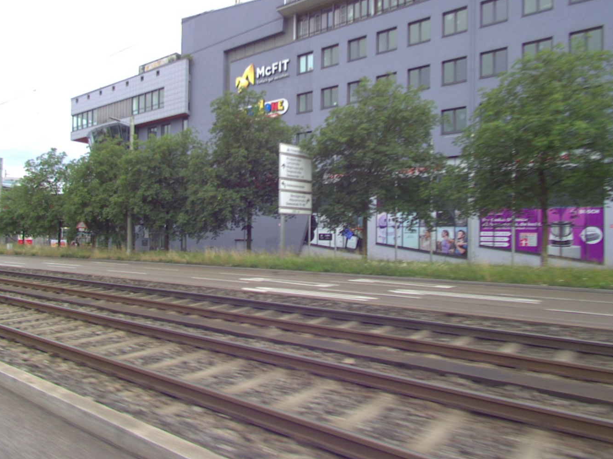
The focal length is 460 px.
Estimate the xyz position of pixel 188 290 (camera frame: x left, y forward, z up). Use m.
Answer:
(3.19, 12.18, -1.60)

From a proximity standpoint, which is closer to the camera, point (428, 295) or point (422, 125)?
point (428, 295)

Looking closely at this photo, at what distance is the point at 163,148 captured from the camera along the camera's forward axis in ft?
106

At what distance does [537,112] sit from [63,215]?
38.7 metres

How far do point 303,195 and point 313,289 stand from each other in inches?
468

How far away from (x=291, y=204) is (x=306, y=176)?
6.21 feet

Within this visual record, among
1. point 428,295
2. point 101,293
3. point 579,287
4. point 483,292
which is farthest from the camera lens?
point 579,287

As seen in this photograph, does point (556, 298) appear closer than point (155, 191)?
Yes

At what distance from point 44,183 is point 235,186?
26.4m

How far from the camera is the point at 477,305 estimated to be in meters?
11.1

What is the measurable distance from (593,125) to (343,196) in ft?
37.4

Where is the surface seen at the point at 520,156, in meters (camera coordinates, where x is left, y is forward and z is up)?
(-8.86, 20.17, 2.95)

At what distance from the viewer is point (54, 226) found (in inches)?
1636

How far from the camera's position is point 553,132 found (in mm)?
19151

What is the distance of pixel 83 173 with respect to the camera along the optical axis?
38.0 meters

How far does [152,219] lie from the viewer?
32.2 m

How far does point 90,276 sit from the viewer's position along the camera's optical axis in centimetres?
1533

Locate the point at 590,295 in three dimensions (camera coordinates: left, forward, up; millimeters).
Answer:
(-8409, 14670, -1901)

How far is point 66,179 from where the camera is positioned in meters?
43.7

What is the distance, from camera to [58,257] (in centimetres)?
3679

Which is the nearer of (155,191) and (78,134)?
(155,191)

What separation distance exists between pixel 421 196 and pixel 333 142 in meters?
6.93

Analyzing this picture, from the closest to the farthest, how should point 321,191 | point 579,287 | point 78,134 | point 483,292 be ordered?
point 483,292, point 579,287, point 321,191, point 78,134
